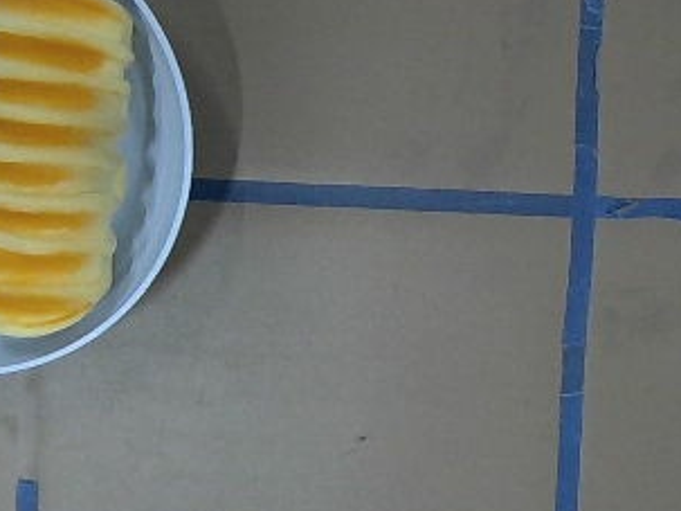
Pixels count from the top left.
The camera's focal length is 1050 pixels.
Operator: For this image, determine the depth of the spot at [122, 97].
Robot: Maybe 45.0 centimeters.
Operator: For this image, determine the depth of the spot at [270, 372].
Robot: Maybe 48.4 centimeters.
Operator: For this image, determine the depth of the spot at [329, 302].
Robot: Maybe 47.4 centimeters.
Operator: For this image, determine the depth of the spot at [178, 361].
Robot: Maybe 49.0 centimeters.
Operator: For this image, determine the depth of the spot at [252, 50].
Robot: Maybe 46.0 centimeters.
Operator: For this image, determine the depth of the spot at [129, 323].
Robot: Maybe 49.1 centimeters.
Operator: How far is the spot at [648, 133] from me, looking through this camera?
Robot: 43.7 centimeters.
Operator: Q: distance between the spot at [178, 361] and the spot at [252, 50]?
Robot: It comes to 14.4 centimeters.
